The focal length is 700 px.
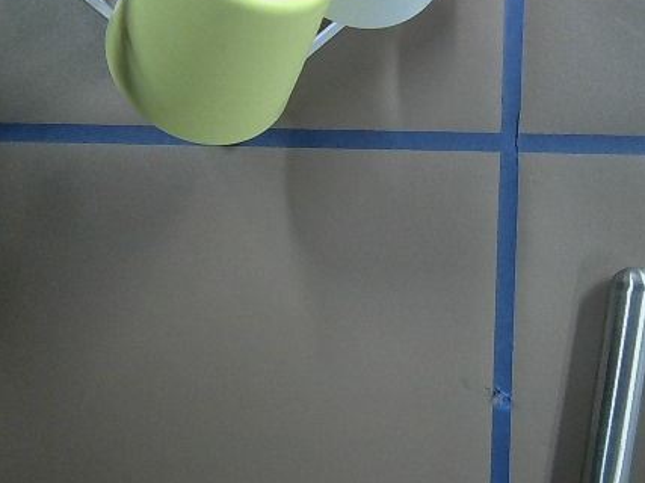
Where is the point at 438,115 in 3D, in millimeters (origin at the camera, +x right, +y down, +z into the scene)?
(60, -65, 365)

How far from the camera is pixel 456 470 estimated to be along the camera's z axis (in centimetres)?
36.4

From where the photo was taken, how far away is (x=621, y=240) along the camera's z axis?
35.8cm

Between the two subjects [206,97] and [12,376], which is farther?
[12,376]

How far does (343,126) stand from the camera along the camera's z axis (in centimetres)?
36.9

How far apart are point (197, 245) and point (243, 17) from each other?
17.4 centimetres

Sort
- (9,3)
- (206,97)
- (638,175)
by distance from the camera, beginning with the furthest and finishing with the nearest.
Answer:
1. (9,3)
2. (638,175)
3. (206,97)

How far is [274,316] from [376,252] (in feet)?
0.208

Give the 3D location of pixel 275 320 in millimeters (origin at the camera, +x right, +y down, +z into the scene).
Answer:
(-25, 42, 370)

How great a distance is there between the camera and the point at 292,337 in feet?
1.213

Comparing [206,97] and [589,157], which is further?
[589,157]

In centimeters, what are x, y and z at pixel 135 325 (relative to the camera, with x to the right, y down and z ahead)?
(-9.9, 4.4, 37.5)

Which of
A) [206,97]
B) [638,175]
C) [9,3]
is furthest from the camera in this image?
[9,3]

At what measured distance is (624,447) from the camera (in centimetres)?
33.9

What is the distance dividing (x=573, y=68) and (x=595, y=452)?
19.7 cm

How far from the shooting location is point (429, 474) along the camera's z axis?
0.365 m

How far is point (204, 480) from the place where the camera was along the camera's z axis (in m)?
0.373

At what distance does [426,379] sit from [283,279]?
92mm

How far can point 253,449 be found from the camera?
0.371 meters

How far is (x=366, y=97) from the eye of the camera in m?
0.368

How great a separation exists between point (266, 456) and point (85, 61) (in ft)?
0.748

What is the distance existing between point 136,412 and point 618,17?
1.067 ft

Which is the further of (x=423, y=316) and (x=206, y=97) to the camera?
(x=423, y=316)
